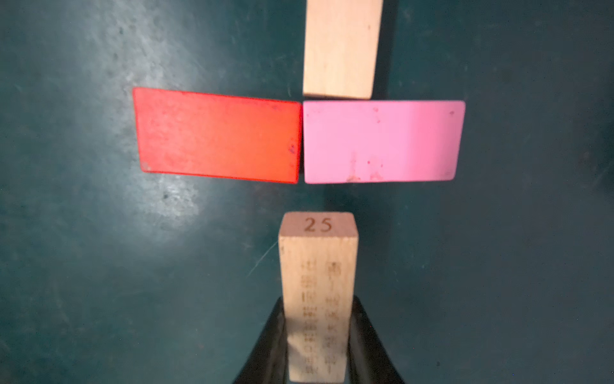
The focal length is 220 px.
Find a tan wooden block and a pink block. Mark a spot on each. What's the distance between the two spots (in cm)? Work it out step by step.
Tan wooden block: pixel (318, 236), depth ≈ 6.8 cm
Pink block: pixel (369, 141), depth ≈ 8.6 cm
Difference in the image plane ≈ 3.8 cm
Depth difference = 8.6 - 6.8 = 1.8 cm
Straight-line distance = √(difference in the image plane² + depth difference²) = √(3.8² + 1.8²) = 4.2 cm
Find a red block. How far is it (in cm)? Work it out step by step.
Location: (201, 133)
Opposite edges: (136, 129), (300, 142)
Size in pixels = √((300 - 136)² + (142 - 129)²) = 165 px
Physical size ≈ 6.1 cm
Depth = focal length · physical size / size in pixels = 220 · 6.1 / 165 = 8.1 cm
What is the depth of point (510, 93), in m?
0.10
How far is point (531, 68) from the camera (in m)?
0.10
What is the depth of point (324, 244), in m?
0.07
